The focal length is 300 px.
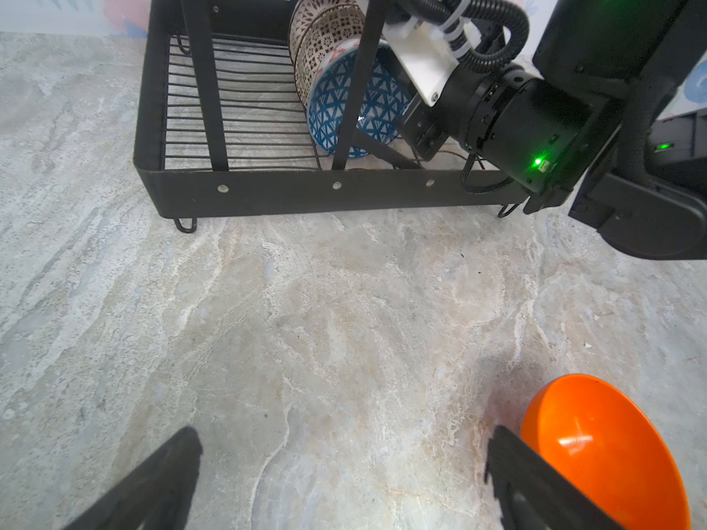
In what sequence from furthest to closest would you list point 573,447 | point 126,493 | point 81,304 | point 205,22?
point 573,447 → point 81,304 → point 205,22 → point 126,493

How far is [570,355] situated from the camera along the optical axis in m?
0.314

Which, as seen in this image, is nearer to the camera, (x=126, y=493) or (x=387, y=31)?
(x=126, y=493)

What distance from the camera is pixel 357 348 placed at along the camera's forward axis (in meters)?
0.261

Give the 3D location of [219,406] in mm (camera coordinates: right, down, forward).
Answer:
(-99, 98, 215)

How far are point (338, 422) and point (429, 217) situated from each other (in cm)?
23.6

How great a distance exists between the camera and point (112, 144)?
30.0cm

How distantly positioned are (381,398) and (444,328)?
0.302ft

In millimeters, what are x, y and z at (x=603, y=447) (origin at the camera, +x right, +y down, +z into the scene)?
(202, 138, 243)

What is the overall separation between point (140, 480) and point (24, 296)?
0.250m

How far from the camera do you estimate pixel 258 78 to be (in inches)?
15.86

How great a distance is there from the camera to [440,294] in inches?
12.22

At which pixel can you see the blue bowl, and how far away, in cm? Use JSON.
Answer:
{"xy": [326, 109], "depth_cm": 29.6}

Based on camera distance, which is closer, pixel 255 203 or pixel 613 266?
pixel 255 203

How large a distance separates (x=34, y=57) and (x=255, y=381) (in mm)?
431

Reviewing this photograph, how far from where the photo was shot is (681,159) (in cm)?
16.3

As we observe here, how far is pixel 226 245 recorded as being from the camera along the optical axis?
277 millimetres

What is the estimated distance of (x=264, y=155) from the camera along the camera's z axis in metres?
0.342
